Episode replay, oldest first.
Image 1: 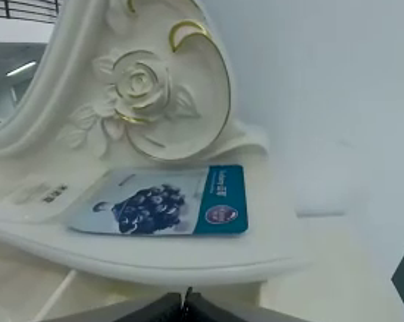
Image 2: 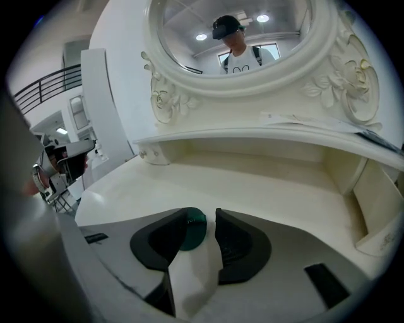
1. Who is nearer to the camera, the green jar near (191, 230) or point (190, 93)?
the green jar near (191, 230)
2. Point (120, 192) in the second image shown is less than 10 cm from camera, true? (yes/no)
no
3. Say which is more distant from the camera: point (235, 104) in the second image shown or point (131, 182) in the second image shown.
point (131, 182) in the second image shown
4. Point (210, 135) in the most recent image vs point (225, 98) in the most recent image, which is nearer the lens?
point (210, 135) in the most recent image
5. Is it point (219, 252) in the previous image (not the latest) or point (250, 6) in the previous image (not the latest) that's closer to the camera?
point (219, 252) in the previous image (not the latest)
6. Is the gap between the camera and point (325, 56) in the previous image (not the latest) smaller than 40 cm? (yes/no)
yes
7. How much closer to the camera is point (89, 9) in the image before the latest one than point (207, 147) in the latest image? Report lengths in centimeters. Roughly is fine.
10 cm
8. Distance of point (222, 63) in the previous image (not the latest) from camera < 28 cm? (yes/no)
yes
